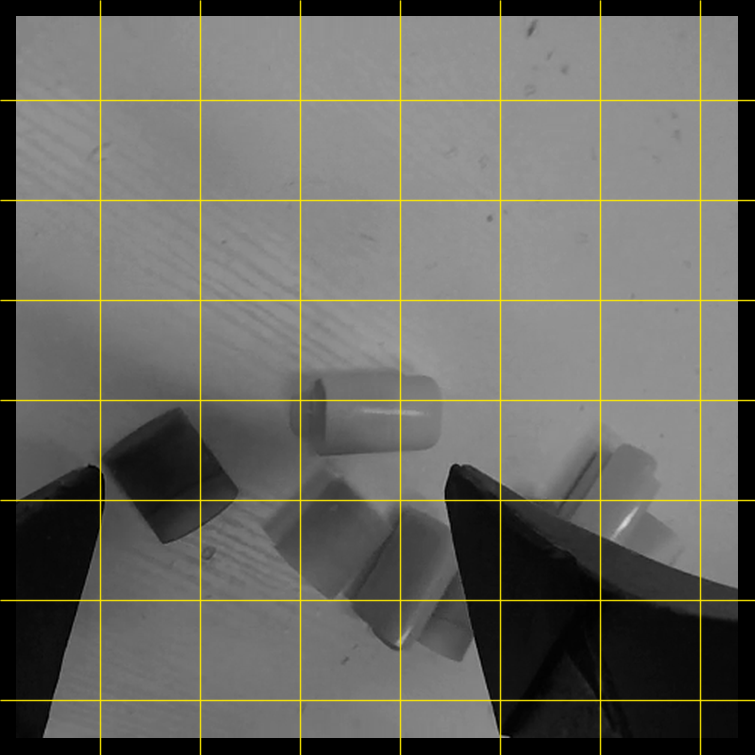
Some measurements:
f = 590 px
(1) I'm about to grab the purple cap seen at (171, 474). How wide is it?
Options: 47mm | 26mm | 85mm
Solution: 26mm
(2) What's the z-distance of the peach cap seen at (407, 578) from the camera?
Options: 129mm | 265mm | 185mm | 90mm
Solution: 185mm
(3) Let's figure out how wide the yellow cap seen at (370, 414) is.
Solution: 24mm
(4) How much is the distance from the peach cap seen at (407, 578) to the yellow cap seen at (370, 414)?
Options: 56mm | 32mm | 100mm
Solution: 56mm
